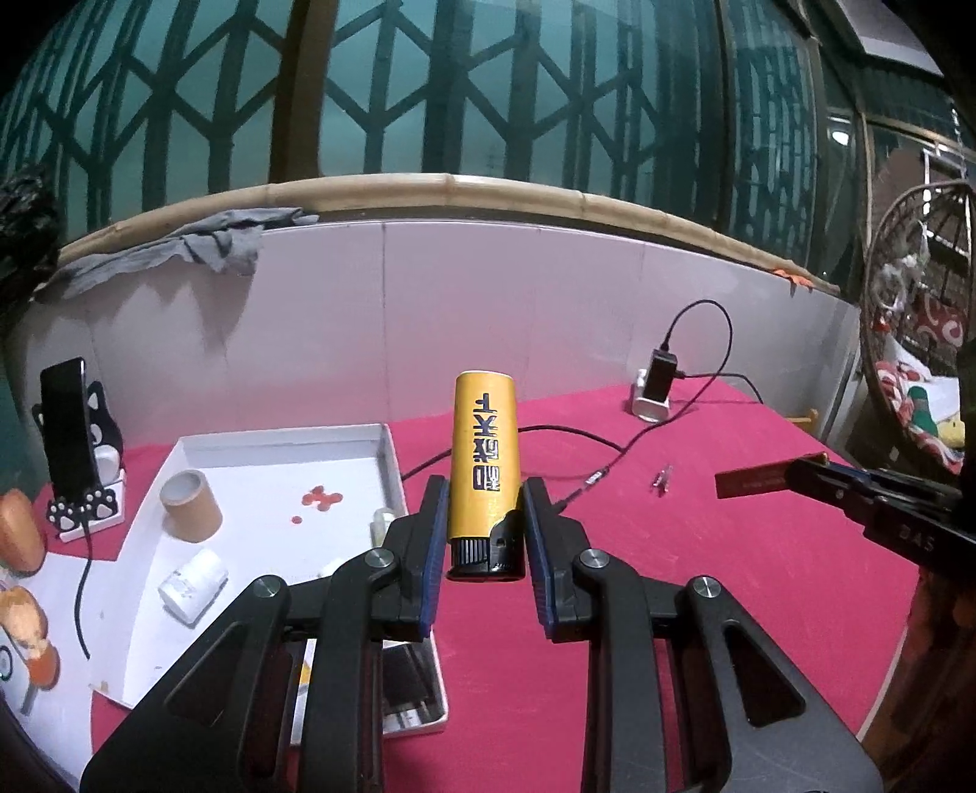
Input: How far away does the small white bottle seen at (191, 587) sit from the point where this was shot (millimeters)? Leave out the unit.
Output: 183
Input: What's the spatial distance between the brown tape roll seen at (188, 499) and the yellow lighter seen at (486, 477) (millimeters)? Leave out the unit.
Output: 287
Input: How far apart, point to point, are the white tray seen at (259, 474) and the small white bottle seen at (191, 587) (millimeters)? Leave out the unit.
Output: 180
